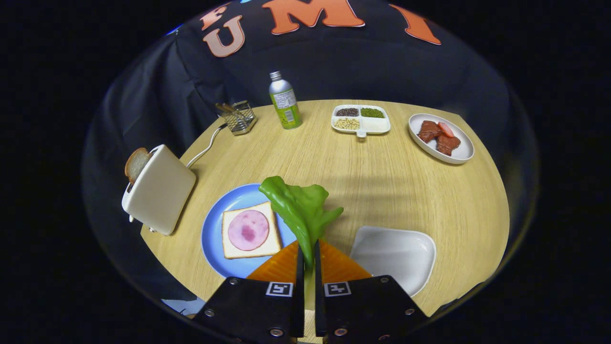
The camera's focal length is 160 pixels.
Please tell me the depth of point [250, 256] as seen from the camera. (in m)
0.203 metres
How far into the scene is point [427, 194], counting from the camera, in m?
0.228 metres
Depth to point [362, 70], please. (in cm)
42.5 centimetres
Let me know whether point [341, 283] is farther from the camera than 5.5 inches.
Nope
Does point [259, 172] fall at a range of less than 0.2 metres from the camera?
Nope
